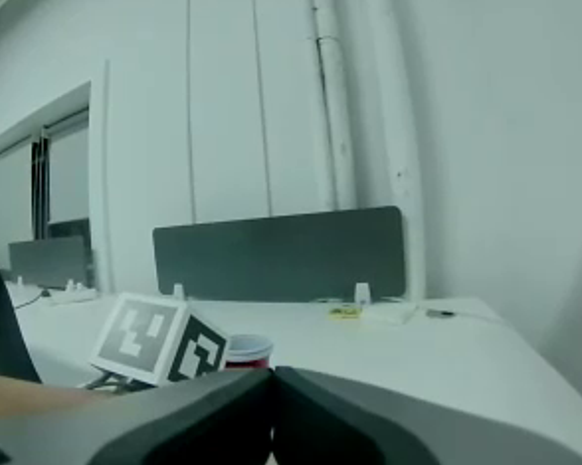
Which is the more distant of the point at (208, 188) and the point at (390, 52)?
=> the point at (208, 188)
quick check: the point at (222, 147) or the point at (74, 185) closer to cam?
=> the point at (222, 147)
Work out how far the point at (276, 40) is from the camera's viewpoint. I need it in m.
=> 0.934 meters
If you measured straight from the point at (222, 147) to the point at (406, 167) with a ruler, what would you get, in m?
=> 0.620 meters
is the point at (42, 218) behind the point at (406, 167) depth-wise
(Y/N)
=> Y
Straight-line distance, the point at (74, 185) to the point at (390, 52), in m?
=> 1.689 meters
